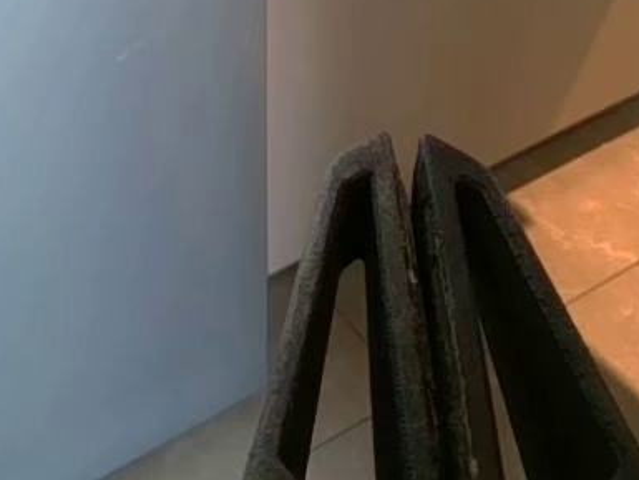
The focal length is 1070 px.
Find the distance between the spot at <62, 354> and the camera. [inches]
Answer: 35.1 inches
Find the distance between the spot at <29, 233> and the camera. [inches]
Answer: 30.9 inches
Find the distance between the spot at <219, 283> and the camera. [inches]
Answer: 37.4 inches
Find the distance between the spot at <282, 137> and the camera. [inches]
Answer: 38.9 inches
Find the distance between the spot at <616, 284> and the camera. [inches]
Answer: 48.6 inches
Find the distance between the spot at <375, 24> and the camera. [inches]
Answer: 38.0 inches
